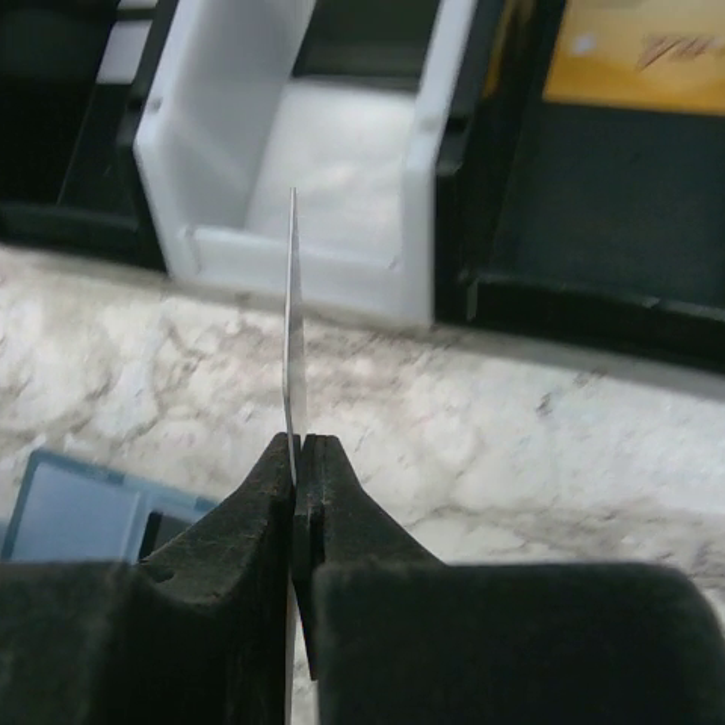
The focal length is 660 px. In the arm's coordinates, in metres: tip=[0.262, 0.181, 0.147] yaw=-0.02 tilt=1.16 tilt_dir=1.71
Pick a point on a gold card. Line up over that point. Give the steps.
Gold card: pixel (657, 46)
Where the gripper would land: (424, 487)
Offset right in the image: about 0.109 m
Offset up in the image: about 0.177 m
Image right, in the arm's axes = (cos(yaw), sin(yaw)) = (cos(-0.02), sin(-0.02)) = (1.000, -0.020)
Image up, in the arm's axes = (-sin(yaw), cos(yaw)) = (0.020, 1.000)
Move = offset right * image right + offset up * image up = 0.109 * (1.000, -0.020) + 0.177 * (0.020, 1.000) = (0.113, 0.175) m
Goal = tip + move = (0.262, 0.181) + (0.113, 0.175) = (0.375, 0.356) m
Distance to move = sqrt(0.113^2 + 0.175^2) = 0.208 m
Lined up to begin with (within 0.02 m)? 0.208 >= 0.02, so no
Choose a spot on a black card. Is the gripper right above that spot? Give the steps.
Black card: pixel (363, 37)
Where the gripper would land: (424, 487)
Offset right in the image: about -0.017 m
Offset up in the image: about 0.216 m
Image right, in the arm's axes = (cos(yaw), sin(yaw)) = (cos(-0.02), sin(-0.02)) = (1.000, -0.020)
Image up, in the arm's axes = (-sin(yaw), cos(yaw)) = (0.020, 1.000)
Move = offset right * image right + offset up * image up = -0.017 * (1.000, -0.020) + 0.216 * (0.020, 1.000) = (-0.013, 0.216) m
Goal = tip + move = (0.262, 0.181) + (-0.013, 0.216) = (0.249, 0.397) m
Distance to move = sqrt((-0.013)^2 + 0.216^2) = 0.216 m
Lined up (within 0.02 m)? 0.216 >= 0.02, so no
